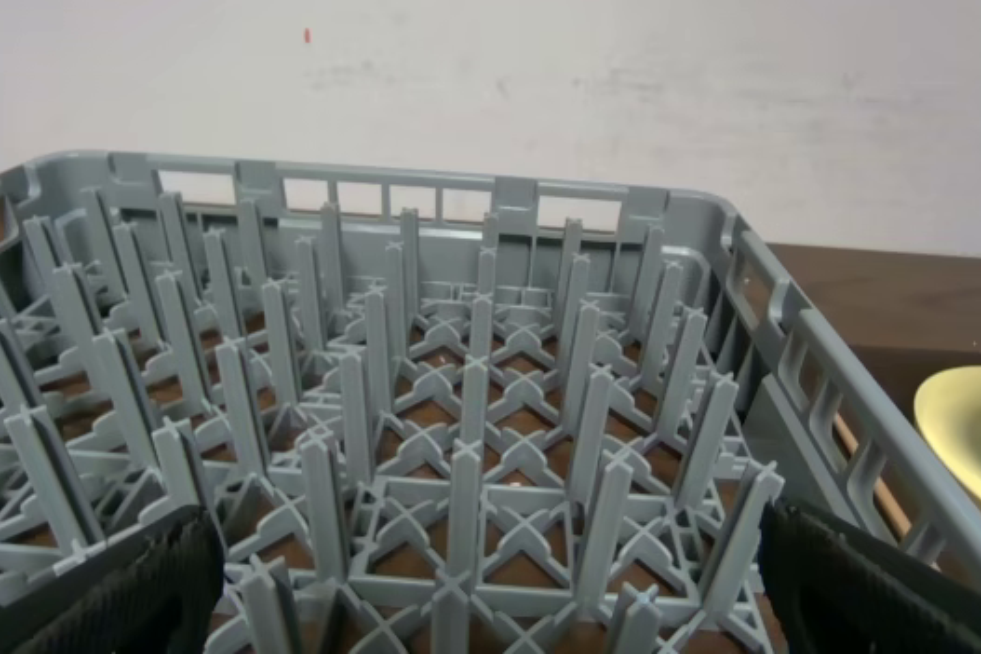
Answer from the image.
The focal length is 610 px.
How far off is the yellow plate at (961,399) from the hand's fingertips?
a) 157 mm b) 96 mm c) 412 mm d) 254 mm
c

